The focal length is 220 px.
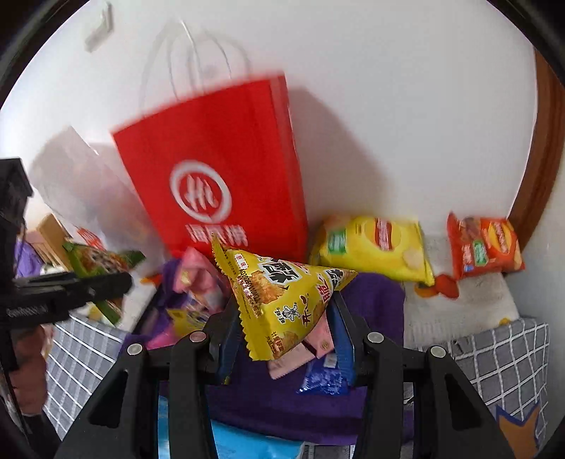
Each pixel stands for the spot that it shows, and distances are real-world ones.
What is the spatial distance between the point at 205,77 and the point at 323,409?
0.436m

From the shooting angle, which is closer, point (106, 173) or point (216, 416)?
point (216, 416)

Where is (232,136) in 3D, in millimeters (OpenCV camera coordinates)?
(-52, -99, 185)

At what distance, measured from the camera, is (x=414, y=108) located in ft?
0.724

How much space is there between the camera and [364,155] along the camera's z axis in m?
0.288

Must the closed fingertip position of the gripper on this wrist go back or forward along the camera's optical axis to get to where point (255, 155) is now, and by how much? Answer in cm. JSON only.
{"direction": "forward", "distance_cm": 6.7}

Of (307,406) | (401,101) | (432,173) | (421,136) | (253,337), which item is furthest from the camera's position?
(432,173)

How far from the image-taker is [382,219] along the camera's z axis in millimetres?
332

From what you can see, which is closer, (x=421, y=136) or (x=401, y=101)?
(x=401, y=101)

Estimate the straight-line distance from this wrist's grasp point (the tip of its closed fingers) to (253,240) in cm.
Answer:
15.9

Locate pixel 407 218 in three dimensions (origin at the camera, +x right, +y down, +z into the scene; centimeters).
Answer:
(21.3, -3.9, 34.3)

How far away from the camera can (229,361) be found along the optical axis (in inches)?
2.82

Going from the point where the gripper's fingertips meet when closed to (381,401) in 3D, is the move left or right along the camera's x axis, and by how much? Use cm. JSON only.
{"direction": "right", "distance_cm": 2.5}

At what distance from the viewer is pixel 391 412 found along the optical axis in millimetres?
40

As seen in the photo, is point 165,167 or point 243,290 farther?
point 165,167

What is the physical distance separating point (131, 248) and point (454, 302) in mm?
529

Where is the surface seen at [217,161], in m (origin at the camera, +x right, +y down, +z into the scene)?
(-0.073, -0.082, 0.209)

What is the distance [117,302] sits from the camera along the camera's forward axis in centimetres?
12.0

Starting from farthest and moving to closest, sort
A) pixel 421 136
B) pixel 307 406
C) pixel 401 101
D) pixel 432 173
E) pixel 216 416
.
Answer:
pixel 432 173
pixel 421 136
pixel 401 101
pixel 307 406
pixel 216 416

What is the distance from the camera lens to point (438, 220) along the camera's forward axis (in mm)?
334

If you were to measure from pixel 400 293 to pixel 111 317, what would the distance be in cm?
30.5

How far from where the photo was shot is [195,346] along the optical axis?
2.71 inches

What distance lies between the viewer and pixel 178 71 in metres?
0.217

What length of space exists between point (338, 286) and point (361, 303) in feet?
0.547

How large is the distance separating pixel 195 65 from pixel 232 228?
24.7cm

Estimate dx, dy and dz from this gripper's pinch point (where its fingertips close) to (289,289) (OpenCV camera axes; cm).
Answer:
(0.0, -1.5, -3.6)

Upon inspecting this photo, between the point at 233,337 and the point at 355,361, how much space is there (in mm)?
48
